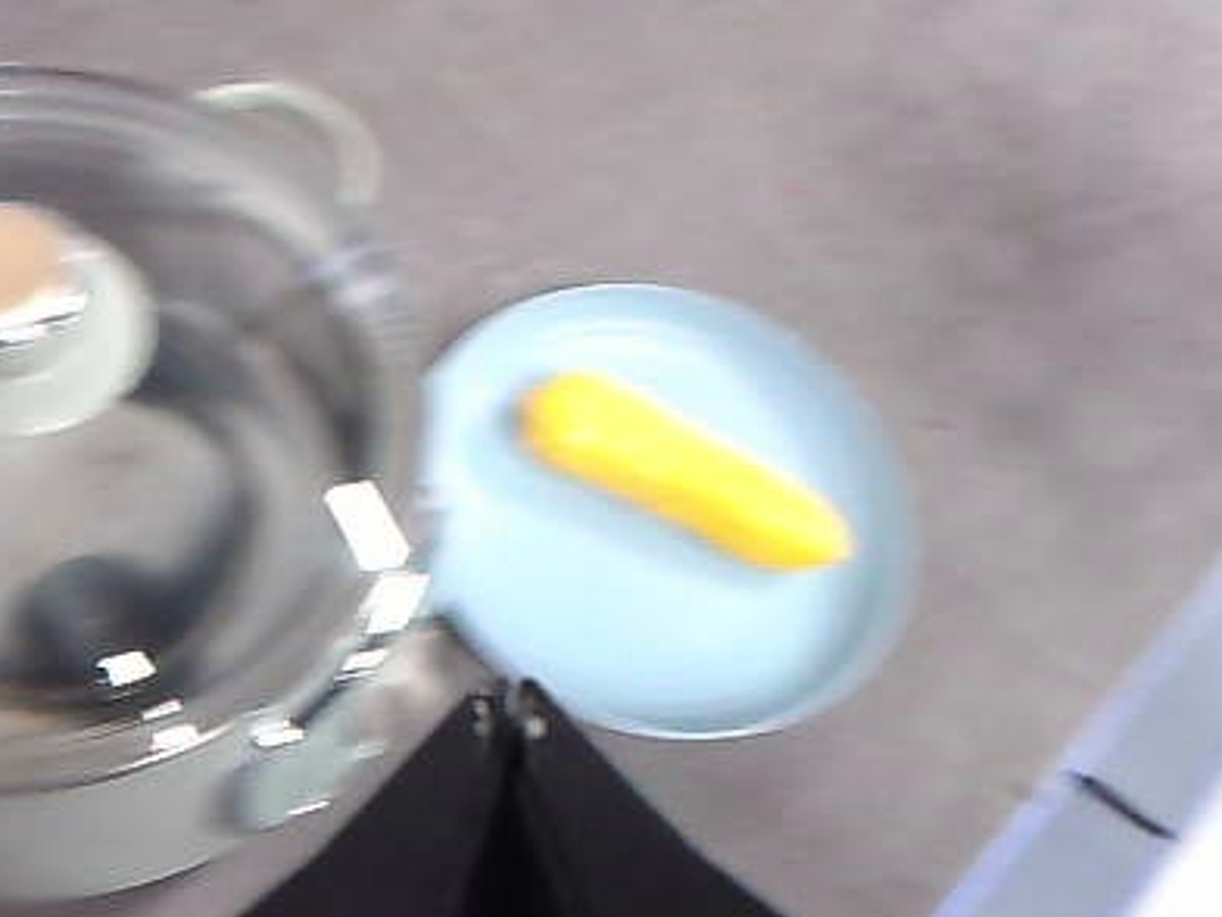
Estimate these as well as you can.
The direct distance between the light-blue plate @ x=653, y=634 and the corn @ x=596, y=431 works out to 8.1 cm.
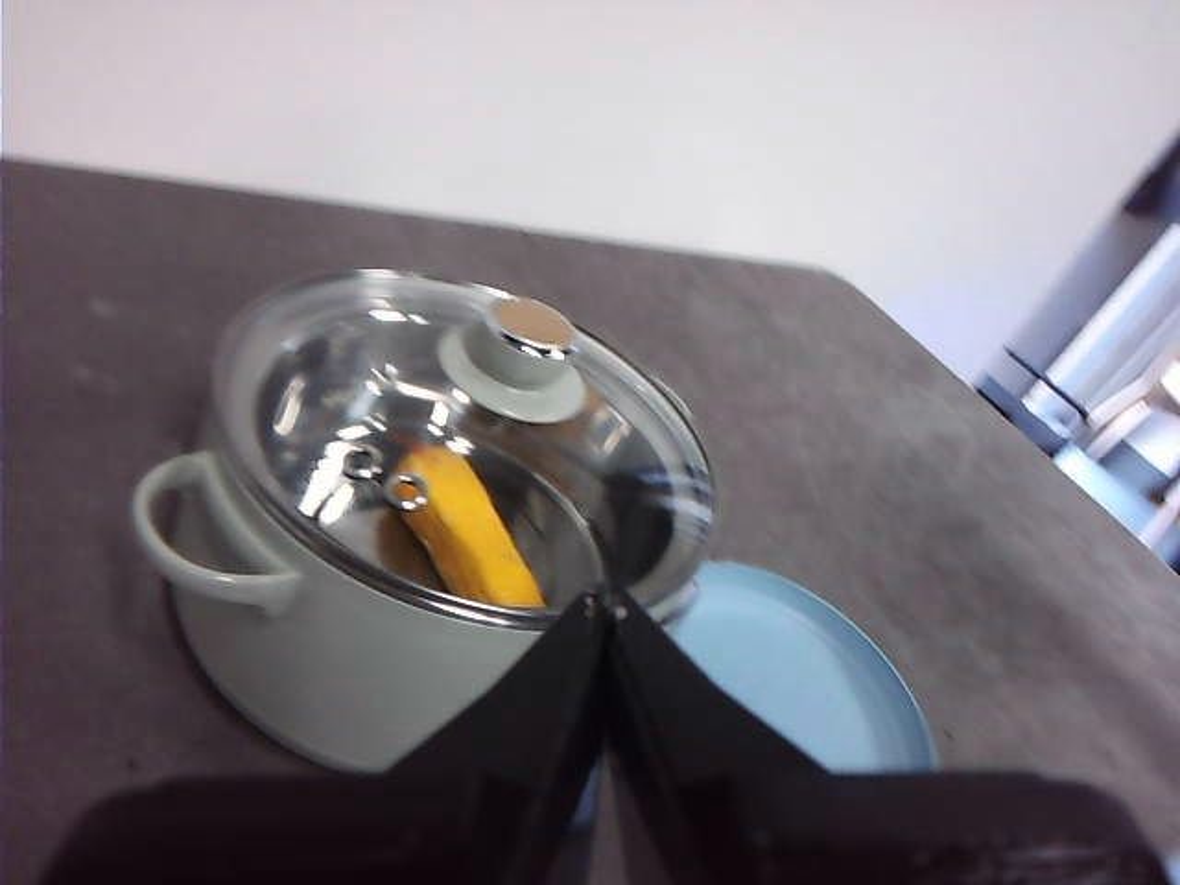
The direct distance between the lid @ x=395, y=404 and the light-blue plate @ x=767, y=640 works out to 28.2 cm.
